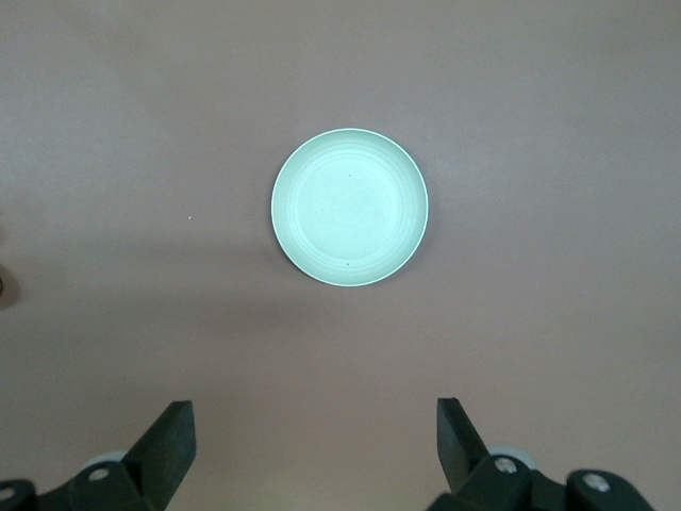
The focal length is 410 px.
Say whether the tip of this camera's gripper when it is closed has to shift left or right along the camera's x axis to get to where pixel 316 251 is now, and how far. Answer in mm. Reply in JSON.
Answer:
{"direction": "left", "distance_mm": 29}

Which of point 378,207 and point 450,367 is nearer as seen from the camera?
point 378,207

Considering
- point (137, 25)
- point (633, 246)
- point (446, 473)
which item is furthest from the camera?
point (633, 246)

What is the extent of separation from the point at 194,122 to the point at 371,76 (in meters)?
0.265

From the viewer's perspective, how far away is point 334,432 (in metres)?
0.666

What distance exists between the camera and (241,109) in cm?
59.3

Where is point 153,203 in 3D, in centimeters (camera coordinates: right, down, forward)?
(-28.3, -8.0, 61.2)

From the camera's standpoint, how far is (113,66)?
1.915 feet

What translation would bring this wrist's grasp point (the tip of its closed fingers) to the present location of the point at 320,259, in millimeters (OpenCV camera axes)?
(-23, -57, 452)

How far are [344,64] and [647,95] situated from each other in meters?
0.441

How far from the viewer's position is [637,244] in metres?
0.622

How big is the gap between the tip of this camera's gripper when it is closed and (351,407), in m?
0.528

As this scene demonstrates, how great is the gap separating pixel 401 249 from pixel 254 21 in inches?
15.17

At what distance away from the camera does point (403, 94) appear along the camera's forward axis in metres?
0.591

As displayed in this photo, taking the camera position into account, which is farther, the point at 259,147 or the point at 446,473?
the point at 259,147

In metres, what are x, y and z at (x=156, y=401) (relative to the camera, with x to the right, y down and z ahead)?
(-0.299, 0.233, 0.657)

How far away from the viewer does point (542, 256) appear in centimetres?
62.5

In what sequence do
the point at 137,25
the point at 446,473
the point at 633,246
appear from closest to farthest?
the point at 446,473
the point at 137,25
the point at 633,246

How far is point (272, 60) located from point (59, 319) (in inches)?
20.26

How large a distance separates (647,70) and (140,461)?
2.481ft

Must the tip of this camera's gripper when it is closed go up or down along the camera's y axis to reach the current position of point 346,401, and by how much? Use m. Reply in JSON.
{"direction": "down", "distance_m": 0.172}

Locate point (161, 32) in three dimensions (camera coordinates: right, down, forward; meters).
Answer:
(-0.257, -0.318, 0.577)

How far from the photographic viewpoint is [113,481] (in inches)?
3.95

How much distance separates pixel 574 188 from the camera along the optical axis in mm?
610

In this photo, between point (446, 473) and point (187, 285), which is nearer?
point (446, 473)

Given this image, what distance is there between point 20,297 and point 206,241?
308mm

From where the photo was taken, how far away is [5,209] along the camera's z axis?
613mm
